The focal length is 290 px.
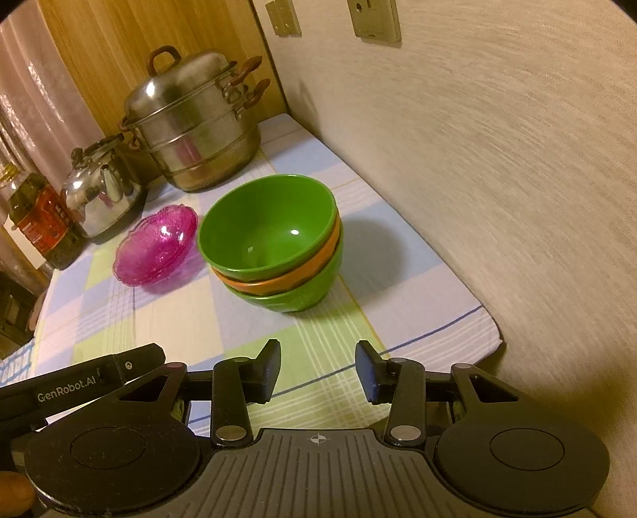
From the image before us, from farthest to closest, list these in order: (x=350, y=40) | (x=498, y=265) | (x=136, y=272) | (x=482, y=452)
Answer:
1. (x=136, y=272)
2. (x=350, y=40)
3. (x=498, y=265)
4. (x=482, y=452)

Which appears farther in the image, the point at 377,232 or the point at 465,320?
the point at 377,232

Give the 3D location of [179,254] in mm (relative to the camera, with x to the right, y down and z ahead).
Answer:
(-215, -34, 437)

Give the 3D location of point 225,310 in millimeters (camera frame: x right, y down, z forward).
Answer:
(-123, 48, 394)

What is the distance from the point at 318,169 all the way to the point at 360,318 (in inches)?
12.97

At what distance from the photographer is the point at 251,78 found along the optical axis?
67.5 cm

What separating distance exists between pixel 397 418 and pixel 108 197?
0.759m

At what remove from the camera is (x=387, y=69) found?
0.843 ft

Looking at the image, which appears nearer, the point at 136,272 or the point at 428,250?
the point at 428,250

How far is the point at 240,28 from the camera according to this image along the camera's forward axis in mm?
558

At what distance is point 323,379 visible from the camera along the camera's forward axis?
300mm

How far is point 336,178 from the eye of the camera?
50.9 cm

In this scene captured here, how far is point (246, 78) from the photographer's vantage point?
2.178 feet

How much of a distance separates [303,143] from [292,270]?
46.2 centimetres

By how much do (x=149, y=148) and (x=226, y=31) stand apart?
381mm

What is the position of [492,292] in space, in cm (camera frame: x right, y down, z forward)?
(18.6, 1.7, 27.3)

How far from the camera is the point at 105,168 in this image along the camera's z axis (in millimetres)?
492

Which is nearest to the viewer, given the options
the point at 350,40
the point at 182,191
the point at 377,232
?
the point at 350,40

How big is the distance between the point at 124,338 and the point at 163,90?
458mm

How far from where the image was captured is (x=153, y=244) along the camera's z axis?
20.34 inches

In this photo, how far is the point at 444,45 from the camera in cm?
16.4

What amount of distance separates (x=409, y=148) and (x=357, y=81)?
0.413ft

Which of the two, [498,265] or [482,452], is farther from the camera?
[498,265]
